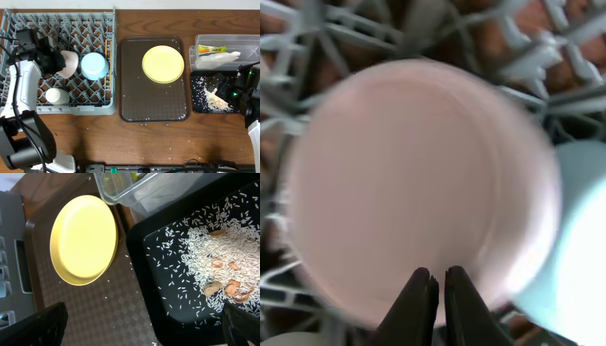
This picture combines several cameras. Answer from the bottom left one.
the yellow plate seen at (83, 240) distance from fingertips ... 27.7 cm
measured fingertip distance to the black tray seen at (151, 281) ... 16.2 cm
